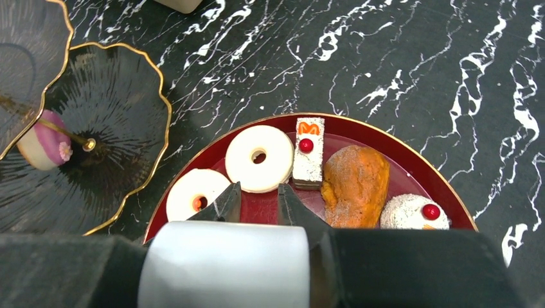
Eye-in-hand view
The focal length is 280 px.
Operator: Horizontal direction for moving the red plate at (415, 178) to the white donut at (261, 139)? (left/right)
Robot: left
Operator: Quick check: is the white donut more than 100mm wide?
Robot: No.
